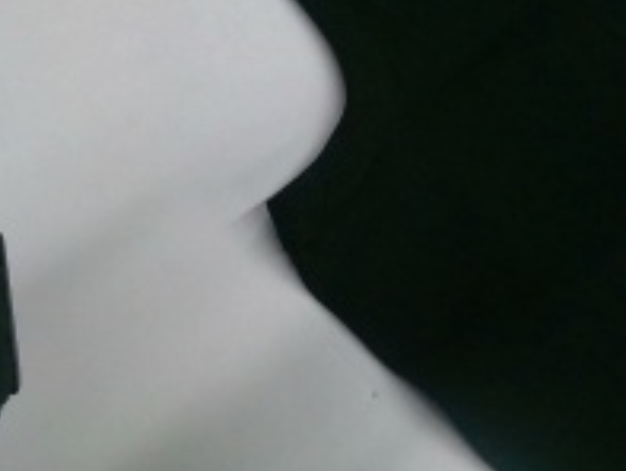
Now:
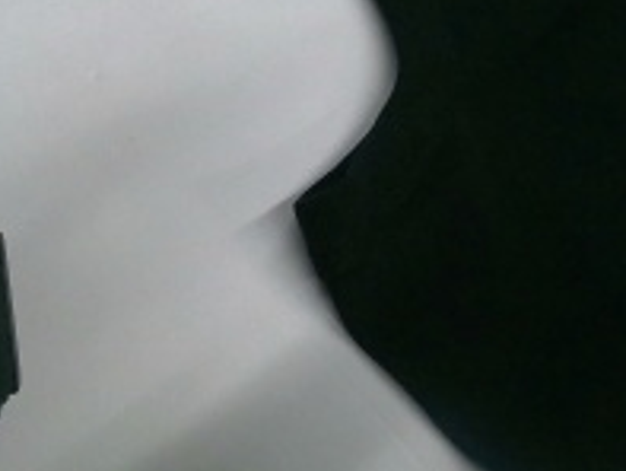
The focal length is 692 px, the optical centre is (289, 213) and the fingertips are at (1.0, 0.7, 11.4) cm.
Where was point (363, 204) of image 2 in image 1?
[318, 201]
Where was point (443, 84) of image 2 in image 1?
[381, 109]
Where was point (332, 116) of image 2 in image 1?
[298, 137]
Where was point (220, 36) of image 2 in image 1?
[213, 85]
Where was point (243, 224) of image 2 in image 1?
[229, 221]
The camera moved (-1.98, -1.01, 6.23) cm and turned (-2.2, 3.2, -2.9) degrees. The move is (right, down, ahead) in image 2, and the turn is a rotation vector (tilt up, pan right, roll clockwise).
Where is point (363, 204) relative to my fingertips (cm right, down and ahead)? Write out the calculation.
In image 1: (318, 201)
Lens distortion: small
With the camera's turn undone = (318, 201) rotated by (2.2, -3.2, 2.9) degrees = (281, 175)
Disparity in x = 281 − 363 = -82 px
Pixels from centre = 281 − 289 = -8 px
Depth = (focal length × move right − pixels from centre × move ahead) ÷ disparity = (692 × (-1.98) − (-8) × 6.23) ÷ (-82) = (-1370.16 − (-49.84)) ÷ (-82) = -1320.32 ÷ (-82) = 16.1 cm
Right of the camera = (x − centre x) × depth ÷ focal length = (363 − 289) × 16.1 ÷ 692 = 1.7 cm
Down from the camera = (y − centre y) × depth ÷ focal length = (204 − 213) × 16.1 ÷ 692 = -0.2 cm
Offset = (right, down, depth) − fingertips = (1.7, -0.2, 16.1) − (1.0, 0.7, 11.4) = (0.7, -0.9, 4.7) cm
Between the fingers? no
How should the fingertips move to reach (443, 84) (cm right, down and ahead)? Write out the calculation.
In image 1: (381, 109)
Lens distortion: small
With the camera's turn undone = (381, 109) rotated by (2.2, -3.2, 2.9) degrees = (348, 86)
Disparity in x = 348 − 443 = -95 px
Pixels from centre = 348 − 289 = 59 px
Depth = (focal length × move right − pixels from centre × move ahead) ÷ disparity = (692 × (-1.98) − 59 × 6.23) ÷ (-95) = (-1370.16 − 367.57) ÷ (-95) = -1737.73 ÷ (-95) = 18.3 cm
Right of the camera = (x − centre x) × depth ÷ focal length = (443 − 289) × 18.3 ÷ 692 = 4.1 cm
Down from the camera = (y − centre y) × depth ÷ focal length = (84 − 213) × 18.3 ÷ 692 = -3.4 cm
Offset = (right, down, depth) − fingertips = (4.1, -3.4, 18.3) − (1.0, 0.7, 11.4) = (3.1, -4.1, 6.9) cm
Between the fingers? no
